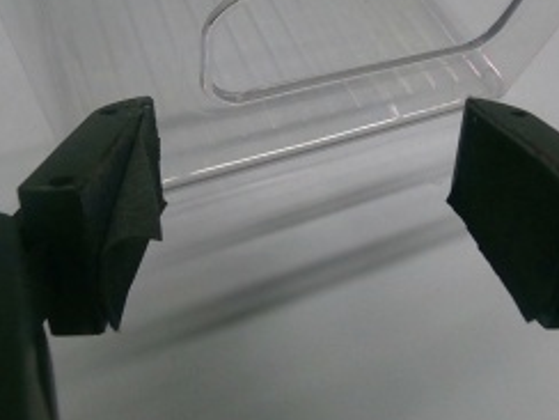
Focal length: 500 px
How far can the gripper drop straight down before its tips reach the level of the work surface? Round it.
Approximately 5 centimetres

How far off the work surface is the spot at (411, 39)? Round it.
Approximately 0 centimetres

